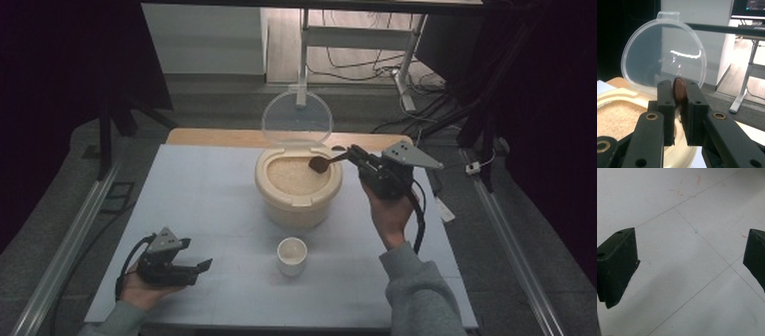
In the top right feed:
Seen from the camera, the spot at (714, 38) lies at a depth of 169.4 centimeters.
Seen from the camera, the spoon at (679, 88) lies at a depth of 9.7 centimeters.
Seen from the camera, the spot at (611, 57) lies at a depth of 136.0 centimeters.
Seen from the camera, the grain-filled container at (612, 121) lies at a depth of 23.4 centimeters.
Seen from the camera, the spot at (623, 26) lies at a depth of 138.3 centimeters.
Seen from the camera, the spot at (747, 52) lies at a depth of 326.3 centimeters.
